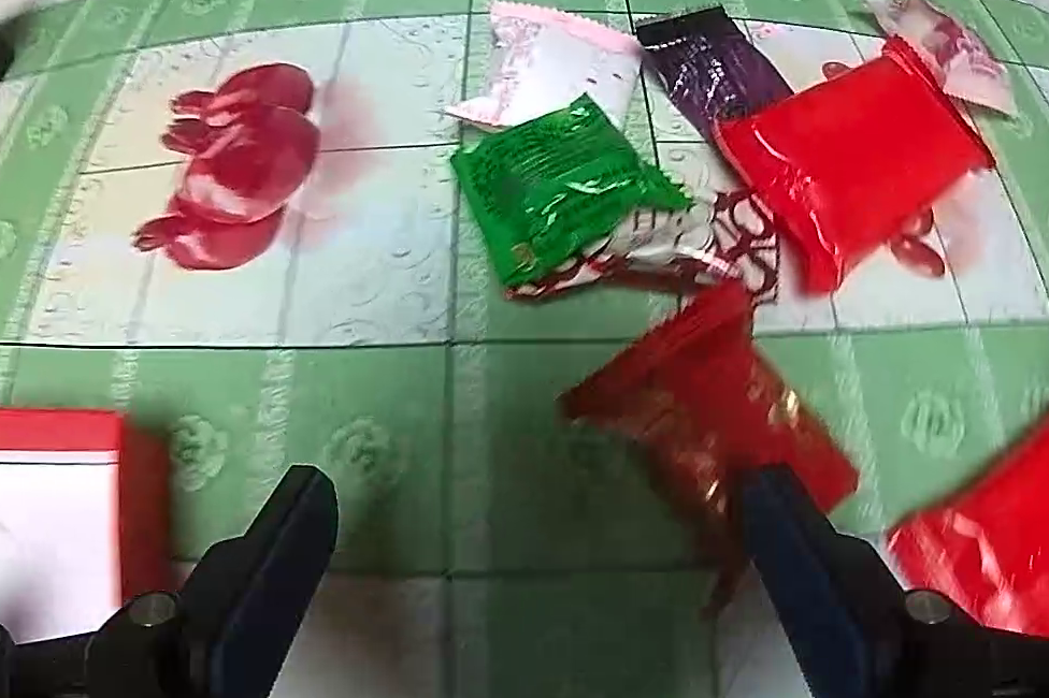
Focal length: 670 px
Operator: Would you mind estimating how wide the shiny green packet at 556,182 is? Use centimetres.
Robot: The shiny green packet at 556,182: about 4.5 cm.
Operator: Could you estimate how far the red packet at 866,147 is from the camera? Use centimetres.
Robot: Depth: 18.5 cm.
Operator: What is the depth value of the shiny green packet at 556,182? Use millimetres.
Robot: It's about 164 mm away.
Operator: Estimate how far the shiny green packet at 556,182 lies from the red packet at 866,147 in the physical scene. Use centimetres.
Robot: Roughly 10.1 cm in a straight line.
